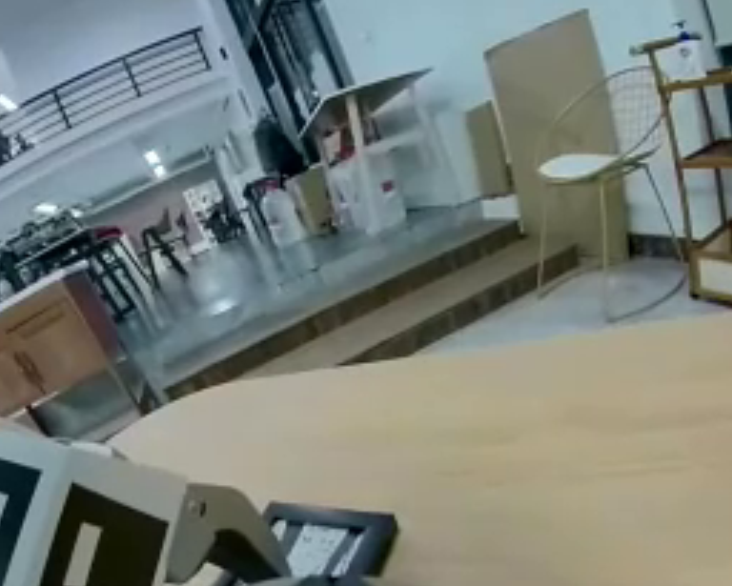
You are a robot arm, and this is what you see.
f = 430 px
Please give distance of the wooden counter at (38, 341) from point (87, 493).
About 1.65 metres
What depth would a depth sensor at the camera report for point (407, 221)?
About 2.47 metres
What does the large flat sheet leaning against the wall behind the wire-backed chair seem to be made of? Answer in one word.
Cardboard
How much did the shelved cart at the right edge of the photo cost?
The photo doesn't show what the cart cost, so I can't tell.
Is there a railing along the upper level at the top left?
Yes, a dark railing.
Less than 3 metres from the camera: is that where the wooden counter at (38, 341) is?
Yes
